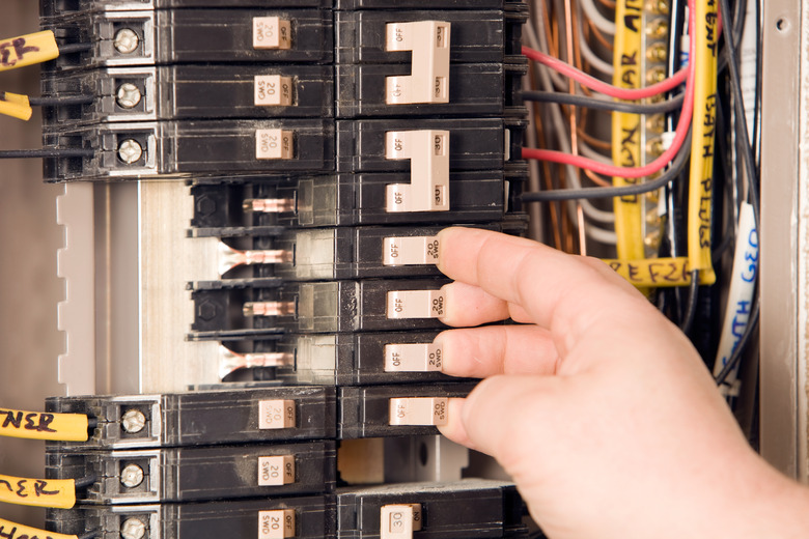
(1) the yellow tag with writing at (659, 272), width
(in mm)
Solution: Approximately 13 mm.
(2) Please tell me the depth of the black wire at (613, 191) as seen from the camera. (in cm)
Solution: Approximately 50.0 cm.
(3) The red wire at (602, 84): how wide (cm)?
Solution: Around 0.4 cm across.
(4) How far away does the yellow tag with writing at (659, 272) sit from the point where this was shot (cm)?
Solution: About 50.2 cm from the camera.
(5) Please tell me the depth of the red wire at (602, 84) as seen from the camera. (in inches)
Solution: 19.5 in, roughly.
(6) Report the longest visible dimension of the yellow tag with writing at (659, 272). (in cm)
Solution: About 4.9 cm.
